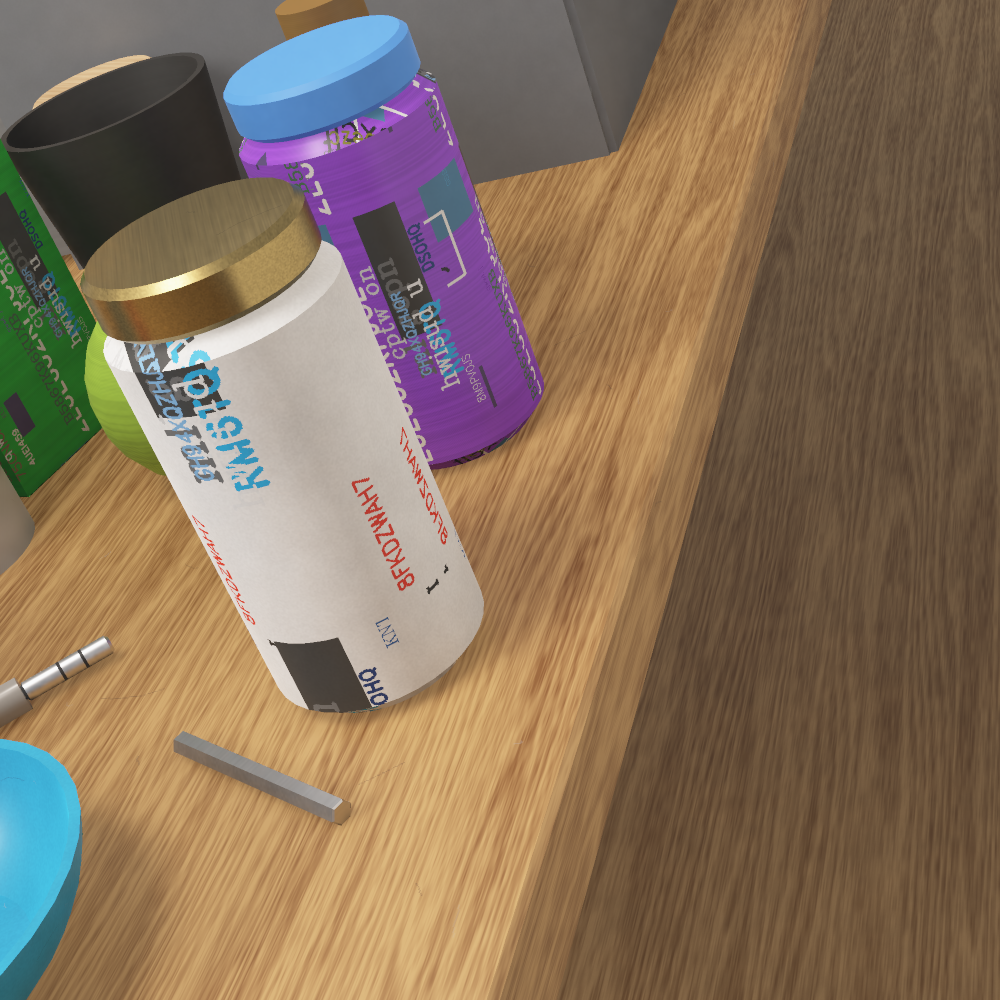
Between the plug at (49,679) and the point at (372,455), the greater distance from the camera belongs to the plug at (49,679).
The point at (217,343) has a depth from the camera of 36.2 cm.
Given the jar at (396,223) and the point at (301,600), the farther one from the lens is the jar at (396,223).
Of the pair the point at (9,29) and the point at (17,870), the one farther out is the point at (9,29).
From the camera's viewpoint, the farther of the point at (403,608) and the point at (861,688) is the point at (861,688).
